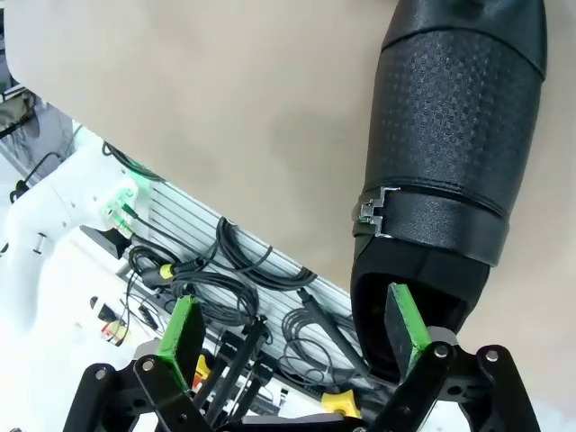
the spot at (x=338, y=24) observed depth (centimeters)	17
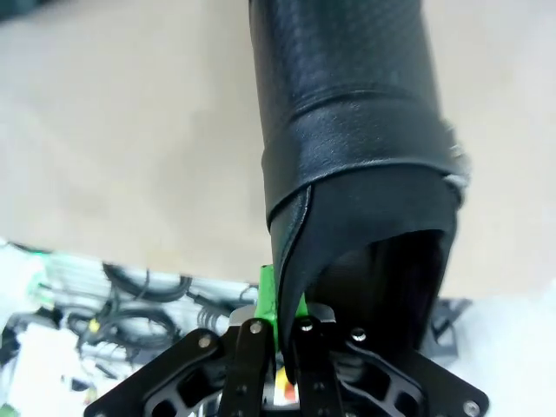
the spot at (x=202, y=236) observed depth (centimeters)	32
